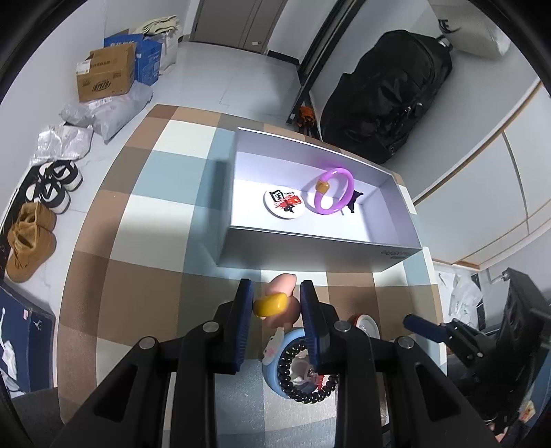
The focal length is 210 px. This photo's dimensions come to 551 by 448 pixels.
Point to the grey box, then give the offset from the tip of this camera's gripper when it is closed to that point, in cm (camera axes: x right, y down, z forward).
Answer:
(310, 253), offset (2.5, -2.2, 1.9)

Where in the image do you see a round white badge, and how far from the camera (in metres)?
[284, 203], 0.206 metres

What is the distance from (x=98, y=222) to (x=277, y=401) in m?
0.205

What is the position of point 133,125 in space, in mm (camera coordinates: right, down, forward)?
(-630, -490, 698)

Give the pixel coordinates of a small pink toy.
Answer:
[284,300]

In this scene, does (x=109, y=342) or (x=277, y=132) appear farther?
(x=277, y=132)

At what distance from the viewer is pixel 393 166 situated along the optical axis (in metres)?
0.496

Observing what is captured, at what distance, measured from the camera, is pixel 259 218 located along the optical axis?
0.195m

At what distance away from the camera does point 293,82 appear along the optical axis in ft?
4.715

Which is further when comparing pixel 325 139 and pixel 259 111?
pixel 259 111

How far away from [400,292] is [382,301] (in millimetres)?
37

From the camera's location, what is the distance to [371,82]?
363 millimetres

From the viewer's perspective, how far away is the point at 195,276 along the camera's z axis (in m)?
0.151

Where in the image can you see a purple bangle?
[334,190]

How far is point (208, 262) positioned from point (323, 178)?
13.3 cm

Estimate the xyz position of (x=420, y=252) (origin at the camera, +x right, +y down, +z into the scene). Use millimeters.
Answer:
(221, 26, 268)

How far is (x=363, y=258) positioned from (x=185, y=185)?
173 millimetres

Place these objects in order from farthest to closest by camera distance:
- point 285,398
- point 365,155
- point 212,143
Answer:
point 365,155 > point 212,143 > point 285,398

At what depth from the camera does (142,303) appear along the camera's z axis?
0.126 meters

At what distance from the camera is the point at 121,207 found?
0.490ft

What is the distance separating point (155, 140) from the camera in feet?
0.638
